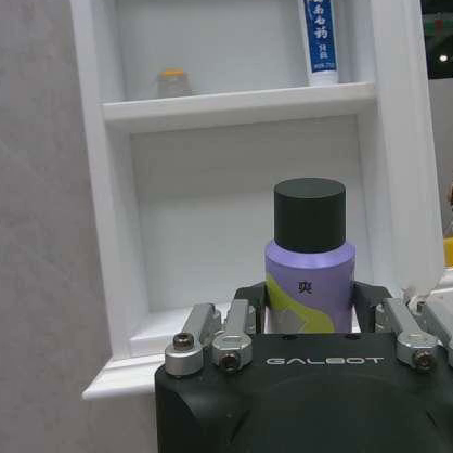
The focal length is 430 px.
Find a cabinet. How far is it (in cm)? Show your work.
Pixel: (238, 106)
Endpoints: (90, 164), (433, 148)
Apparent size = √((433 − 90)² + (164 − 148)²) = 343 px
Physical size ≈ 31.1 cm
Distance from the camera = focal length × physical size ÷ apparent size = 430 × 31.1 ÷ 343 = 39.0 cm
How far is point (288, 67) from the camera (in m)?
0.47
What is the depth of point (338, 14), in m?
0.44
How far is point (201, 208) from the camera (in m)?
0.48
